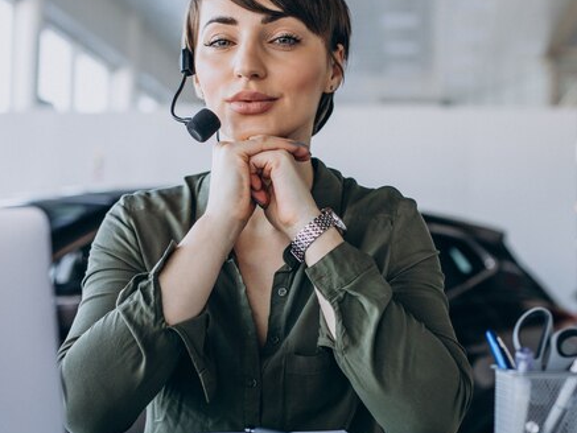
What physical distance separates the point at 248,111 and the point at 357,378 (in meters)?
0.40

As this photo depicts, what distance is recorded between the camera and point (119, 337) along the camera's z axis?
3.94 feet

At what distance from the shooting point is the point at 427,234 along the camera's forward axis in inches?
56.9

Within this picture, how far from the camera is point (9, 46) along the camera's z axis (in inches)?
400

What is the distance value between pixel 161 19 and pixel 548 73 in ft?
20.6

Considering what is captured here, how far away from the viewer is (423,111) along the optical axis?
6.21 metres

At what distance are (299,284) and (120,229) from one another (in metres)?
0.27

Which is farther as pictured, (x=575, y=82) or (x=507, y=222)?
(x=575, y=82)

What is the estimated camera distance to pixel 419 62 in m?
16.1

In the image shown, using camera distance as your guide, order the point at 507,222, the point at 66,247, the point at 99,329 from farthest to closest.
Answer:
1. the point at 507,222
2. the point at 66,247
3. the point at 99,329

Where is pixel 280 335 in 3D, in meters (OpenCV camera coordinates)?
(-0.01, 0.16, 1.35)

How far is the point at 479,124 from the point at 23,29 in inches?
230

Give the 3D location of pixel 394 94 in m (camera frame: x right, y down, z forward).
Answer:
(2.00, -2.31, 18.57)

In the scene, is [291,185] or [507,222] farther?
[507,222]

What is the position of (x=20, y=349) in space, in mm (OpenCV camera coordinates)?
(-190, 94, 702)

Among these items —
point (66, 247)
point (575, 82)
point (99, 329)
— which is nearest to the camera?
point (99, 329)

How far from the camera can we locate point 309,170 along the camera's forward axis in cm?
149

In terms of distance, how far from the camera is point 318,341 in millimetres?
1259

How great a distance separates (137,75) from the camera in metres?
14.3

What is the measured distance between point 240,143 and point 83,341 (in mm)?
330

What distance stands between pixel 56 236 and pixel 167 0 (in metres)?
10.9

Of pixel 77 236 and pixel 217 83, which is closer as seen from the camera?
pixel 217 83

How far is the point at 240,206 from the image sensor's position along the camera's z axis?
1278 millimetres
